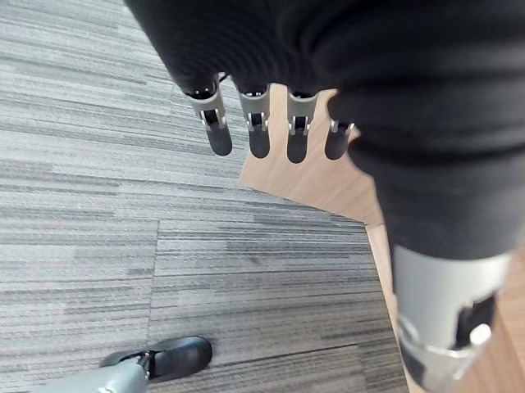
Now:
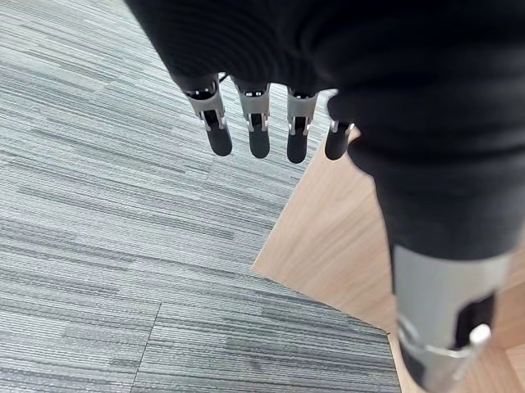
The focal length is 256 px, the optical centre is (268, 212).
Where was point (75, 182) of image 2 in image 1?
[29, 106]
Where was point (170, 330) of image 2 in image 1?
[173, 241]
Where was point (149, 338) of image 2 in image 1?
[157, 250]
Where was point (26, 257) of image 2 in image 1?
[9, 192]
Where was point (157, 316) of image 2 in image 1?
[159, 231]
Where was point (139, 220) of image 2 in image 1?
[112, 143]
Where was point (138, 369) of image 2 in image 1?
[153, 275]
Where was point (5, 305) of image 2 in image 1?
[8, 239]
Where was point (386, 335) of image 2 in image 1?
[364, 226]
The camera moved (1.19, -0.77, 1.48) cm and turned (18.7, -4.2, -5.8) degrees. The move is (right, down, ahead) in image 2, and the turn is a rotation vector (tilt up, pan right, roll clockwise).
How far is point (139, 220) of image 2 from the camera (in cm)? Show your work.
Match in image 1: (112, 143)
Lens distortion: small
Corrected for the turn = (112, 143) rotated by (-18.7, 4.2, 5.8) degrees = (145, 216)
Shift in x = 145 - 139 = 6 px, too small to triangulate
Estimated depth ≈ 57.2 cm
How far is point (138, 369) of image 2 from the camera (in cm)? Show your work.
Match in image 1: (153, 275)
Lens distortion: small
Corrected for the turn = (153, 275) rotated by (-18.7, 4.2, 5.8) degrees = (150, 358)
Shift in x = 150 - 138 = 12 px
Pixels from centre = 150 - 268 = -118 px
Depth = (focal length × move right - pixels from centre × move ahead) / shift = (256 × 1.19 - (-118) × 1.48) / 12 = (304.64 - (-174.64)) / 12 = 479.28 / 12 = 39.9 cm
